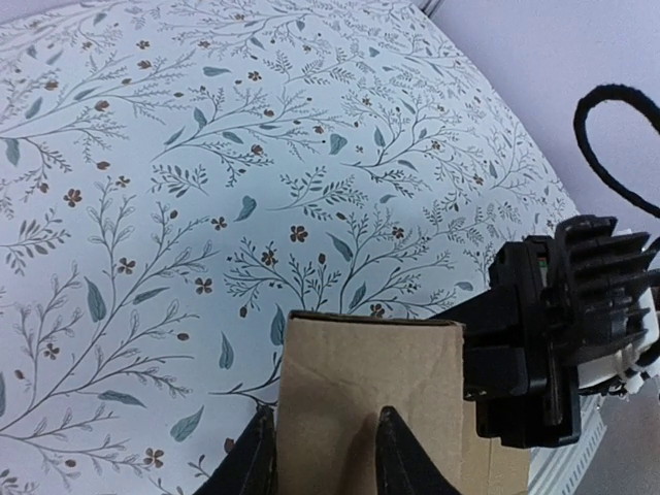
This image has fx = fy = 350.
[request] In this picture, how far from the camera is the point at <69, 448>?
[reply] 16.6 cm, roughly.
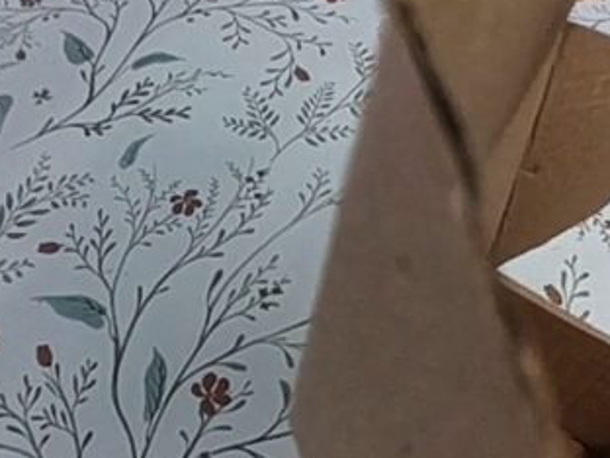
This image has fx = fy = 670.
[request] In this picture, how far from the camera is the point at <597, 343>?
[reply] 20.2 cm, roughly.
